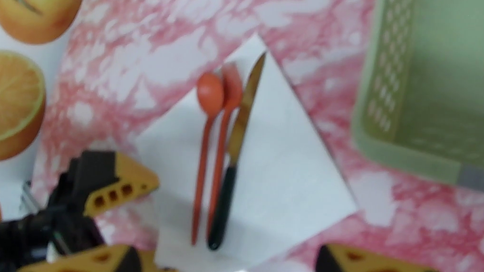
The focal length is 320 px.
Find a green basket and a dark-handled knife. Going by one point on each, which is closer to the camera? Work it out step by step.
Green basket: at (455, 99), depth ≈ 18.8 cm
Dark-handled knife: at (235, 142), depth ≈ 29.8 cm
Depths: 18.8 < 29.8
Closer to the camera: green basket
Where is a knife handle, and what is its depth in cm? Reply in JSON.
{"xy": [222, 208], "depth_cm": 28.2}
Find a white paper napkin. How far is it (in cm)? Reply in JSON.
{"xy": [292, 193], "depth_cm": 25.4}
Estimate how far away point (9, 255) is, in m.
0.196
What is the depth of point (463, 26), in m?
0.192
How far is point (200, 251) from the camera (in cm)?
29.2
